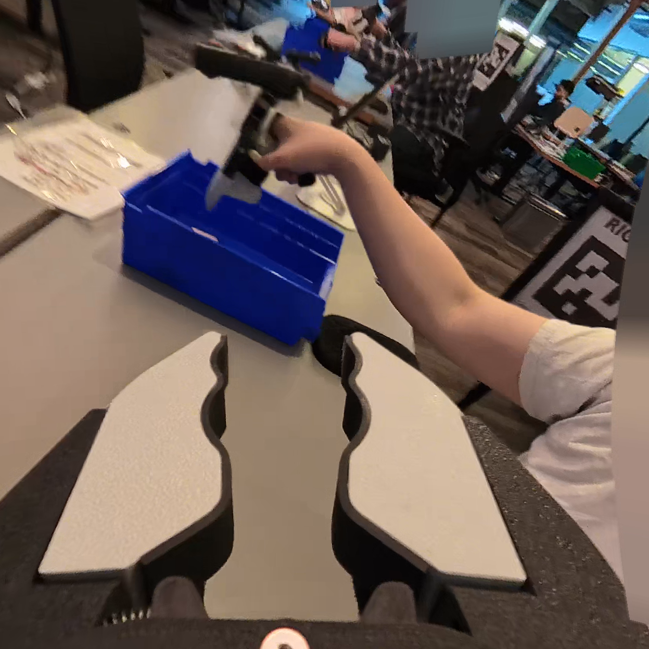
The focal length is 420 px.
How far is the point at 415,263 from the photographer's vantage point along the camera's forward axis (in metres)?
0.533

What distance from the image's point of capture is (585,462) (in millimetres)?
418

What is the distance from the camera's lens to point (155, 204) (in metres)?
0.610

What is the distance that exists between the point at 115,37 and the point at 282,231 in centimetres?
99.5

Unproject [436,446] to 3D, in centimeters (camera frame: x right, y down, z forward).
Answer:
(2.2, 2.6, 8.6)

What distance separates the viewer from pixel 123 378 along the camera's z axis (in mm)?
430

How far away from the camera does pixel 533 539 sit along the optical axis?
0.068 meters

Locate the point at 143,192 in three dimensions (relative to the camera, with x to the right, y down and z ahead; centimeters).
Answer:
(-24.0, -16.8, 55.1)

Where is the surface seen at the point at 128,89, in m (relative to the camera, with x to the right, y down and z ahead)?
(-0.625, -0.725, 1.351)

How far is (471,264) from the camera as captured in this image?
3.413m

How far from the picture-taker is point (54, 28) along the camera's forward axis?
9.702 ft

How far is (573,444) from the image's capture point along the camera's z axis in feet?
1.428

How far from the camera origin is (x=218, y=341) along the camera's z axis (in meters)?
0.117
